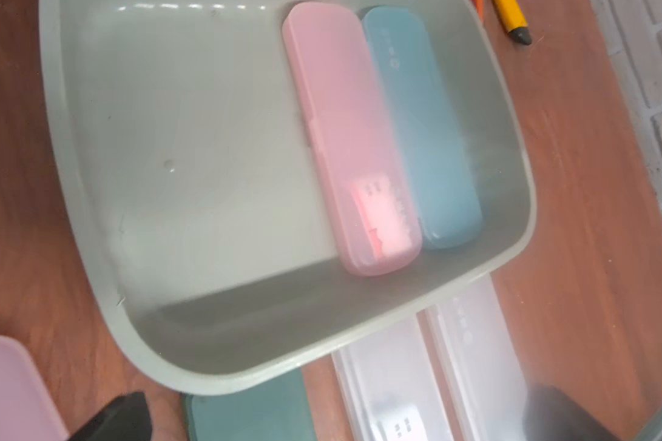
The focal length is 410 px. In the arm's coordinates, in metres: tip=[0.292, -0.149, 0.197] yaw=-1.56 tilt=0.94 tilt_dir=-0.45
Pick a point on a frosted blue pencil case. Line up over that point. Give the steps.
Frosted blue pencil case: at (425, 121)
Spot straight below the gripper: (207, 366)
Gap right in the picture ≈ 0.186 m
Gap up in the picture ≈ 0.184 m
Picture right, in the arm's axes = (cos(yaw), sin(yaw)) = (cos(-1.56), sin(-1.56)) = (0.011, -1.000)
Picture up, in the arm's axes = (-sin(yaw), cos(yaw)) = (1.000, 0.011)
Move = gap right * picture right + gap up * picture up = 0.186 * (0.011, -1.000) + 0.184 * (1.000, 0.011) = (0.186, -0.184) m
Target = tip + move = (0.292, -0.149) + (0.186, -0.184) = (0.478, -0.333) m
Distance to move = sqrt(0.186^2 + (-0.184)^2) = 0.262 m
Lined up before moving (within 0.02 m)? 0.262 >= 0.02, so no
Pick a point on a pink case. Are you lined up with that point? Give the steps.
Pink case: at (335, 78)
Spot straight below the gripper: (207, 366)
Gap right in the picture ≈ 0.092 m
Gap up in the picture ≈ 0.198 m
Picture right, in the arm's axes = (cos(yaw), sin(yaw)) = (cos(-1.56), sin(-1.56)) = (0.011, -1.000)
Picture up, in the arm's axes = (-sin(yaw), cos(yaw)) = (1.000, 0.011)
Move = gap right * picture right + gap up * picture up = 0.092 * (0.011, -1.000) + 0.198 * (1.000, 0.011) = (0.199, -0.090) m
Target = tip + move = (0.292, -0.149) + (0.199, -0.090) = (0.491, -0.239) m
Distance to move = sqrt(0.199^2 + (-0.090)^2) = 0.218 m
Lined up (within 0.02 m)? 0.218 >= 0.02, so no
